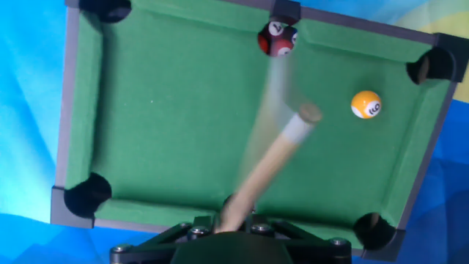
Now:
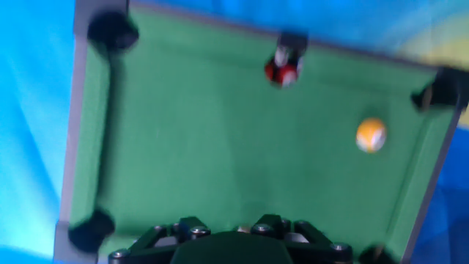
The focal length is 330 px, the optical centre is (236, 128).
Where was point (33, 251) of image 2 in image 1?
[33, 219]
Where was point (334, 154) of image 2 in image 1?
[328, 124]
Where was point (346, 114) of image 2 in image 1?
[341, 84]
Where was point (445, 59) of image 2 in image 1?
[444, 30]
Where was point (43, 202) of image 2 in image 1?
[42, 172]
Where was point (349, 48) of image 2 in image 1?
[344, 15]
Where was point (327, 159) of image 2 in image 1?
[321, 130]
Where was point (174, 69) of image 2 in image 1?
[166, 36]
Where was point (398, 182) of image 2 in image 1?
[392, 153]
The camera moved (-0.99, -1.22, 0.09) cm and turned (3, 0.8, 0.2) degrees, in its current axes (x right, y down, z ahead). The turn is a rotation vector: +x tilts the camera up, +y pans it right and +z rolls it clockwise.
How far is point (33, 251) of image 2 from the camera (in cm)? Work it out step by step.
In image 1: (33, 219)
Lens distortion: small
Without the rotation = (33, 219) rotated by (-3, -0.8, -0.2) degrees = (24, 240)
Disparity in y = 240 - 251 = -11 px
Pixels from centre = 240 - 128 = 112 px
Depth = (focal length · move down - pixels from centre · move ahead) / disparity = (330 · (-1.22) - 112 · 0.09) / (-11) = (-402.6 - 10.08) / (-11) = -412.68 / (-11) = 37.5 cm
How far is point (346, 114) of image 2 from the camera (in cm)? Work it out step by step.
In image 1: (341, 84)
Lens distortion: small
Without the rotation = (341, 84) rotated by (-3, -0.8, -0.2) degrees = (335, 101)
Disparity in y = 101 - 114 = -13 px
Pixels from centre = 101 - 128 = -27 px
Depth = (focal length · move down - pixels from centre · move ahead) / disparity = (330 · (-1.22) - (-27) · 0.09) / (-13) = (-402.6 - (-2.43)) / (-13) = -400.17 / (-13) = 30.8 cm
